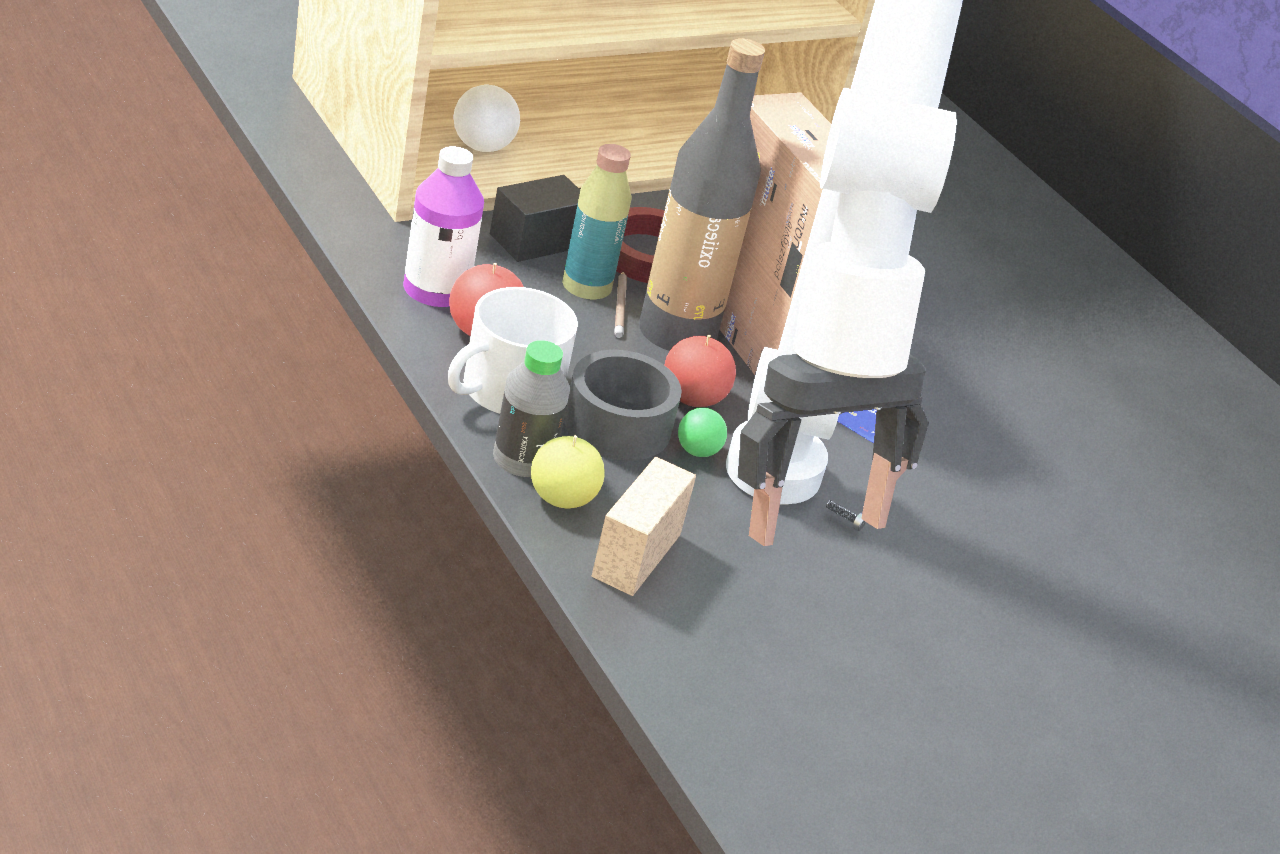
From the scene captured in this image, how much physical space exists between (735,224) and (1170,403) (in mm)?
494

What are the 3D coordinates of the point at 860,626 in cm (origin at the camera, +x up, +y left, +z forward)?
(-16.1, -17.8, 154.9)

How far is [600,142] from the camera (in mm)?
2056

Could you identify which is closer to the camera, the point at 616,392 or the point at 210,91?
the point at 616,392

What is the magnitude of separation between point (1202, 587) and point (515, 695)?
3.357ft

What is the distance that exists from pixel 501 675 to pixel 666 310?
32.68 inches

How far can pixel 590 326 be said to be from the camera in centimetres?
180.9

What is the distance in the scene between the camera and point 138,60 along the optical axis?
350.7 cm

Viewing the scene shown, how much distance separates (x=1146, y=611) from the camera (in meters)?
1.63

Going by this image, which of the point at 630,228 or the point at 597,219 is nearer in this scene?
the point at 597,219

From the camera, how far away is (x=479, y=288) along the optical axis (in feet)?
5.64

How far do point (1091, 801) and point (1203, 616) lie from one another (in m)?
0.27

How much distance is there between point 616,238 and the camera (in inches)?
71.27

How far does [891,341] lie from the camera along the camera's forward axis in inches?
47.83

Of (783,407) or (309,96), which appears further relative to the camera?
(309,96)

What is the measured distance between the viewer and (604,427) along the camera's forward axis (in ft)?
5.38

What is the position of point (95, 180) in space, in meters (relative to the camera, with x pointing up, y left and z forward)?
(0.407, 0.899, 3.175)
